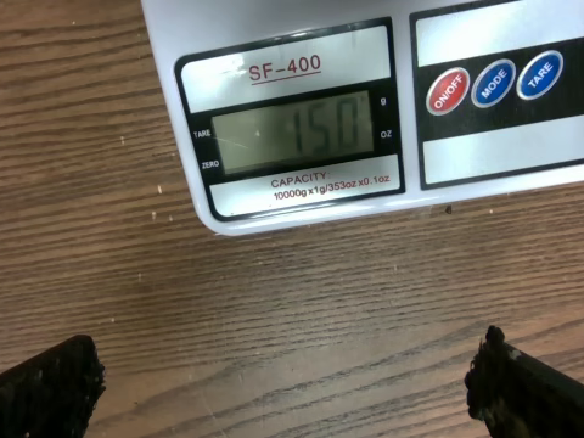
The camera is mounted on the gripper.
**How far does the hand need to go straight ahead to be even with the scale seen at (359, 107)? Measure in cm.**
Approximately 6.0 cm

**The gripper must shift which way to line up with the scale seen at (359, 107), left or right?**
Right

